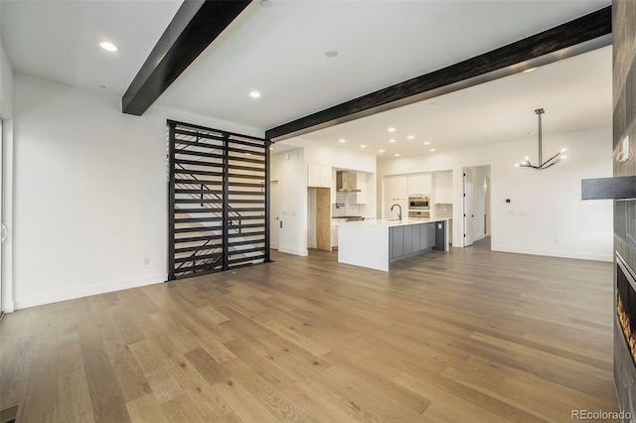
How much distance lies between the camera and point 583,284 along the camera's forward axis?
4.29 m

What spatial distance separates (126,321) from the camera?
120 inches

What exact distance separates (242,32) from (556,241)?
8149 millimetres

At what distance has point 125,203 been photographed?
171 inches

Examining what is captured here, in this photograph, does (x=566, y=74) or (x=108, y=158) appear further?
(x=108, y=158)

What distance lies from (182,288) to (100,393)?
2481 mm

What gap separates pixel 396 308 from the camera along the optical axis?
3.37 metres

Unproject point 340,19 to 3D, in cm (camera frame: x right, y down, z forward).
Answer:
(21, -177, 246)

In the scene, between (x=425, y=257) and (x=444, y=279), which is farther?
(x=425, y=257)

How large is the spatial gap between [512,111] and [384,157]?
5.03 m

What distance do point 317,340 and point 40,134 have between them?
4531 millimetres

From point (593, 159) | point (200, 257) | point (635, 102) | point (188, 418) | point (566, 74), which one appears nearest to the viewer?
point (635, 102)

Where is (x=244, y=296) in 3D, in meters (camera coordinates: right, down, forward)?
(-1.05, 1.22, 3.85)

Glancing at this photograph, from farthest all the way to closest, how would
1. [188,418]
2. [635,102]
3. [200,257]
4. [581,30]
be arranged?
[200,257] → [581,30] → [188,418] → [635,102]

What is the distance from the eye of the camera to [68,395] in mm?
1863

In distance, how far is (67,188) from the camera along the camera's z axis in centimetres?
382

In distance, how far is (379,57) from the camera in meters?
3.11

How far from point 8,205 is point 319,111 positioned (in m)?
4.59

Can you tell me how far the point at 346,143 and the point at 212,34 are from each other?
18.0 feet

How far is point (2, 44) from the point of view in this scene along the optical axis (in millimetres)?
2822

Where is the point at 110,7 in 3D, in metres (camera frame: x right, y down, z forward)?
(-1.81, -1.79, 2.34)

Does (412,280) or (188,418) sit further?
(412,280)

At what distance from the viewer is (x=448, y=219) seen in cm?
801
